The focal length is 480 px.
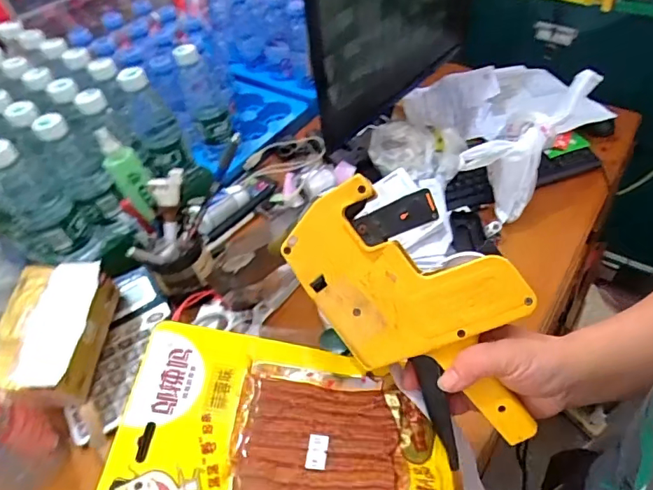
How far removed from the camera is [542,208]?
0.77m

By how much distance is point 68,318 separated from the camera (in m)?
0.63

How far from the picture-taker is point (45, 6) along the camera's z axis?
1.95 metres

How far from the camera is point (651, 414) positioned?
0.25 metres

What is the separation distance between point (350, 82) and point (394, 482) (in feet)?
1.97

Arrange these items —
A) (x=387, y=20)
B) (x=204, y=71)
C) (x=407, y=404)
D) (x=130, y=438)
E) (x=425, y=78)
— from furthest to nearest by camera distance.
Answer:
1. (x=425, y=78)
2. (x=204, y=71)
3. (x=387, y=20)
4. (x=407, y=404)
5. (x=130, y=438)

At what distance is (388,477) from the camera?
0.32m

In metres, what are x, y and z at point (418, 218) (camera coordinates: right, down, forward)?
(0.066, -0.019, 0.332)

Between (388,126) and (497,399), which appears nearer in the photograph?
(497,399)

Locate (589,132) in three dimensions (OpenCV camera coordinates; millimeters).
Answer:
(510, -218, 865)

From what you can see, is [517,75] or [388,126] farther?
[517,75]

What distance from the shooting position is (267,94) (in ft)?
3.46

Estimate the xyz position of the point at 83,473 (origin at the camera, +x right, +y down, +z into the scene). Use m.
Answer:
(-0.273, 0.265, 0.610)

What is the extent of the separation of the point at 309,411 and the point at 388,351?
69mm

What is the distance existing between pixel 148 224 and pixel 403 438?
483mm

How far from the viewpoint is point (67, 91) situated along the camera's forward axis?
2.377 ft

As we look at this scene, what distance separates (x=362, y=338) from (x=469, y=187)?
515 mm

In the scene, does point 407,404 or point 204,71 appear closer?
point 407,404

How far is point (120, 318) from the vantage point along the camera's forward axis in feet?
2.35

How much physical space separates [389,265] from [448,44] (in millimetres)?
780

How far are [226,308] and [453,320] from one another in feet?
1.39

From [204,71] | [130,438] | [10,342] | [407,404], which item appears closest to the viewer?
[130,438]

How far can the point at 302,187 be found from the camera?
768 millimetres
